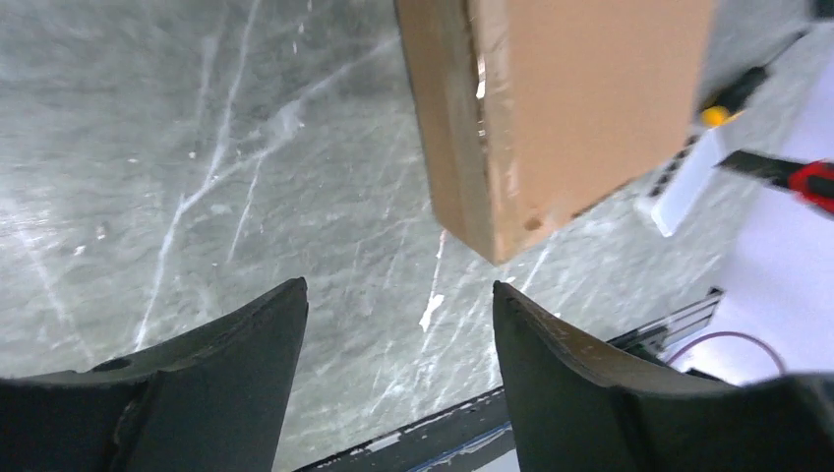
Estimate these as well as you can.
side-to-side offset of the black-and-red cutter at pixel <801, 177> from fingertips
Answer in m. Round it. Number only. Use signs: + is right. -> +0.25
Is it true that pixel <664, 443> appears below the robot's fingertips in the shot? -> yes
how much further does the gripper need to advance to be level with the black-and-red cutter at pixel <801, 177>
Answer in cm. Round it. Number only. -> 12
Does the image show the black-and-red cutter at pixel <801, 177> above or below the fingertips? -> above
